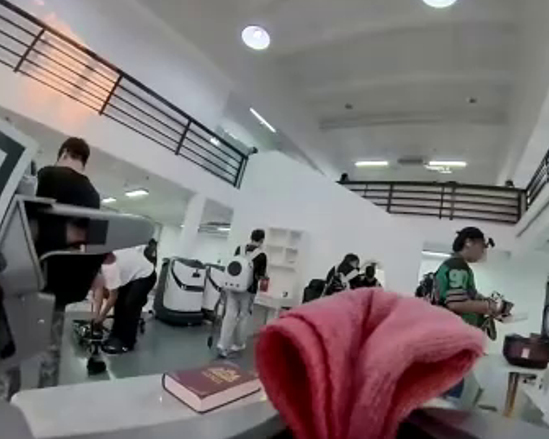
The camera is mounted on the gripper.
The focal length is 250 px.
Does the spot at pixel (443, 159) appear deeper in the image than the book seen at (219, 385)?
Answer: yes
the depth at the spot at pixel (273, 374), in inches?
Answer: Maybe 2.7 inches.
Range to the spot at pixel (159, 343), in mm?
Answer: I'd say 2758 millimeters.
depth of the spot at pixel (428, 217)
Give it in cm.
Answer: It's 422.9 centimeters away.
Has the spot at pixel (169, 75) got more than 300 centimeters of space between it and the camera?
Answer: yes
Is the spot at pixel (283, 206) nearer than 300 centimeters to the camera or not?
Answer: no
